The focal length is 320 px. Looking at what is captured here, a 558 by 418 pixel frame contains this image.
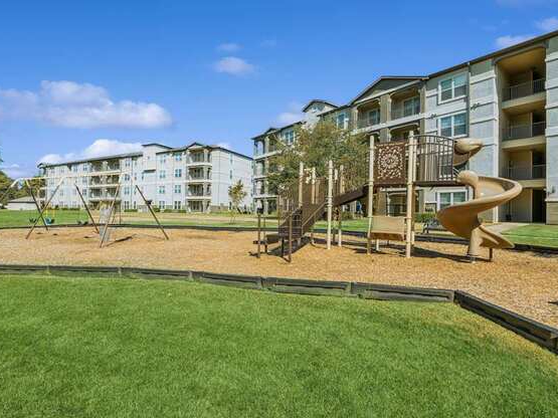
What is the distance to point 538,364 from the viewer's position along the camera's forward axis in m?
3.78

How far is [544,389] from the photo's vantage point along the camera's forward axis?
10.9ft

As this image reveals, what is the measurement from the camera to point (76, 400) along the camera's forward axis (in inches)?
118

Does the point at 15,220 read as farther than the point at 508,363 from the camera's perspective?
Yes

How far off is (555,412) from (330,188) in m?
9.62

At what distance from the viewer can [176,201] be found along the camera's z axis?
70803 millimetres

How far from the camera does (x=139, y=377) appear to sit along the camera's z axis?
11.1 ft

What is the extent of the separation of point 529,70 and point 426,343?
112 ft

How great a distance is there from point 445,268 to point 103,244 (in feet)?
42.5

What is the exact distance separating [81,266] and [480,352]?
326 inches

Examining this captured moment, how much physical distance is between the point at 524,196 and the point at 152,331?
111 ft

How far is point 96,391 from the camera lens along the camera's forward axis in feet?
10.3

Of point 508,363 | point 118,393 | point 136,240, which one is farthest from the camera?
point 136,240

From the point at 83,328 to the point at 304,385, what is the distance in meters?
3.39

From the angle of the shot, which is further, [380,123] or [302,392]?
[380,123]

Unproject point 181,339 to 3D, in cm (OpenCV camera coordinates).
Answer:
(-132, 176, 427)

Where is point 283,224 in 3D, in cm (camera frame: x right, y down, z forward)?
(13, 56, 1148)

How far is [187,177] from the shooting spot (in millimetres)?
69482

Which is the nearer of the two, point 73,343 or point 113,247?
point 73,343

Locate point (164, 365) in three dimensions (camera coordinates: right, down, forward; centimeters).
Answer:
(-132, 179, 361)

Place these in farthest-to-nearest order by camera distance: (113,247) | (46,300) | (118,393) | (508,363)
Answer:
1. (113,247)
2. (46,300)
3. (508,363)
4. (118,393)

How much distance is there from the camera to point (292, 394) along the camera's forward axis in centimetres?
316

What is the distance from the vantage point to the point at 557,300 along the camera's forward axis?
247 inches
